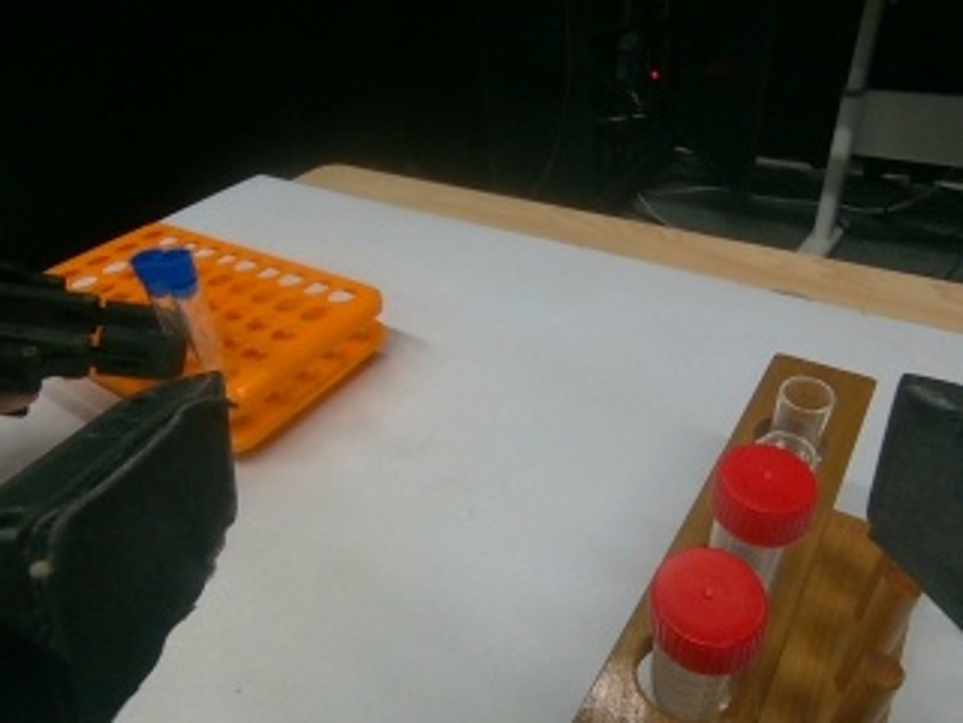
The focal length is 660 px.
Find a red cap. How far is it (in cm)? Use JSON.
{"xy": [708, 597], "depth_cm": 11.8}
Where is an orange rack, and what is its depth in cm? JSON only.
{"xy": [296, 314], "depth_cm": 37.7}
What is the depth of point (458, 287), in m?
0.478
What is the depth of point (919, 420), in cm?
7.7
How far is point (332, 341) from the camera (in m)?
0.367
